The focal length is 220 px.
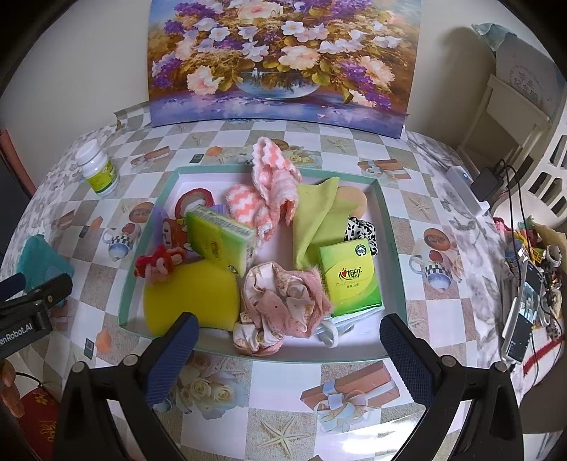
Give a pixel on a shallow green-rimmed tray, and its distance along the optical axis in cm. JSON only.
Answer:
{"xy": [387, 242], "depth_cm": 24.0}

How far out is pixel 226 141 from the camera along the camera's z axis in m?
0.350

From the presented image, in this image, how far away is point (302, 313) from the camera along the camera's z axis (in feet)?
0.540

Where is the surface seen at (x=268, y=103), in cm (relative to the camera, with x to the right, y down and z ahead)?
(-3.8, -29.8, 36.9)

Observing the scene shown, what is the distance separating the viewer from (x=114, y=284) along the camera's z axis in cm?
21.2

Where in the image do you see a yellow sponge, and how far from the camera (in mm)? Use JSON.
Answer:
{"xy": [193, 296], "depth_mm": 181}

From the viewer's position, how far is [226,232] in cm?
16.4

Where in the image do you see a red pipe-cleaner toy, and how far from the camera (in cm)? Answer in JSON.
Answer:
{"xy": [157, 264], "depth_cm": 17.2}

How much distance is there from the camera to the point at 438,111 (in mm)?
383

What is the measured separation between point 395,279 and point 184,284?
214 millimetres

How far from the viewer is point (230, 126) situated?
0.380 metres

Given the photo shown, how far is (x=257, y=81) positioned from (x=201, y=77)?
0.123 m

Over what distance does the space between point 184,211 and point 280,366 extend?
0.709 ft

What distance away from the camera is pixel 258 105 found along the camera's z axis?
373mm

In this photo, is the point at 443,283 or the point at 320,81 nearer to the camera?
the point at 443,283

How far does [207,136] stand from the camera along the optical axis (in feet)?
1.180

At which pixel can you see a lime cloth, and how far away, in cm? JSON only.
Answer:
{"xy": [315, 213], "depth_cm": 22.0}

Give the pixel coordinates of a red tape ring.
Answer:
(195, 199)

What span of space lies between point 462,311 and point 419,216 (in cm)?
15.4

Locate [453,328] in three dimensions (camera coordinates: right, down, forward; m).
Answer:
(0.210, 0.099, 0.202)

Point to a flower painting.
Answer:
[283,60]

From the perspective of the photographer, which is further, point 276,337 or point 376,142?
point 376,142
